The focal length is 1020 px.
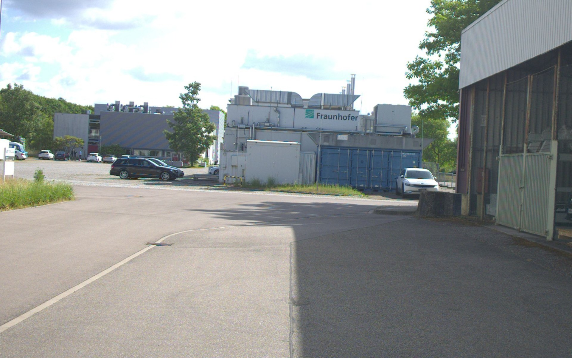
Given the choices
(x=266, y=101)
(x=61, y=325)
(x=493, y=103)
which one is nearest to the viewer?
(x=61, y=325)

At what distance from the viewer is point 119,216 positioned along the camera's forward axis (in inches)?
995

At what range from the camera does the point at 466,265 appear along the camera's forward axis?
16.0 meters

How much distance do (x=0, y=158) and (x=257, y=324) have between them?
76.8 feet

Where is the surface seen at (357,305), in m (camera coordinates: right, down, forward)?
(0.80, 1.41, 11.11)

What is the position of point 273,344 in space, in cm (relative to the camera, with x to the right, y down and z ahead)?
(-9, 142, 862)

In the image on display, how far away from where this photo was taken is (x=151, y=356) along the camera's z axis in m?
7.95

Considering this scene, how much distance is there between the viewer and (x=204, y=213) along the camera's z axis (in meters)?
28.4

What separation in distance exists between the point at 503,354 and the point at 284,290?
169 inches

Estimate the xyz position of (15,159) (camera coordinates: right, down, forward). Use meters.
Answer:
(-9.94, -0.59, 37.71)

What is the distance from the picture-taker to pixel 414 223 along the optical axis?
89.7ft

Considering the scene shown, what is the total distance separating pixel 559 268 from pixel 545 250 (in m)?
3.04

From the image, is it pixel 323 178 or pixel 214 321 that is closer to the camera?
pixel 214 321

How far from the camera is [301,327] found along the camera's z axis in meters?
9.48

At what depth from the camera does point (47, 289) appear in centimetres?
1191

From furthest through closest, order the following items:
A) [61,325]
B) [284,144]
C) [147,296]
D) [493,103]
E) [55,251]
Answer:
[284,144] > [493,103] > [55,251] > [147,296] > [61,325]

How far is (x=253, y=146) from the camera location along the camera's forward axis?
65652mm

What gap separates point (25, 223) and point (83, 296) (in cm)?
1021

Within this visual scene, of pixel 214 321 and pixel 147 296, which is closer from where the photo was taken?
pixel 214 321

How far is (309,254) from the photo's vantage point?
17141 mm

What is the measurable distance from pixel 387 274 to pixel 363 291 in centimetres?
209

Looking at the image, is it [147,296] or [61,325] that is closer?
[61,325]

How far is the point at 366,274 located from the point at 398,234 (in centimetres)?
798
